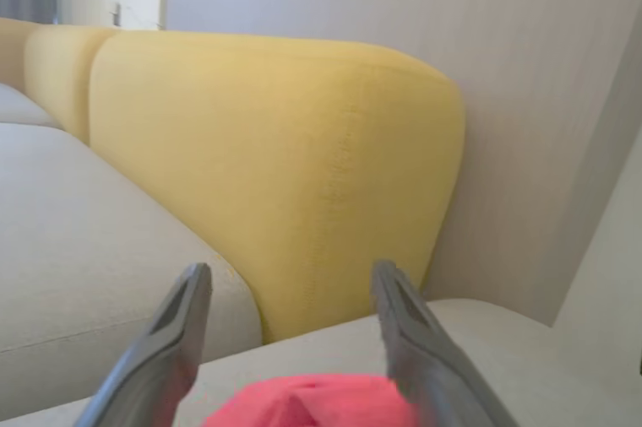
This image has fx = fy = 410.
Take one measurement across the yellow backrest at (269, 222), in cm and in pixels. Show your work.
Physical size ≈ 44.2 cm
Edge pixels: (263, 322), (281, 39)
Size in the image = √((281 - 263)² + (322 - 39)²) = 284 px
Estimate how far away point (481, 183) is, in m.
0.68
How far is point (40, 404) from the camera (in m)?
0.40
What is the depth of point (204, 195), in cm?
74.5
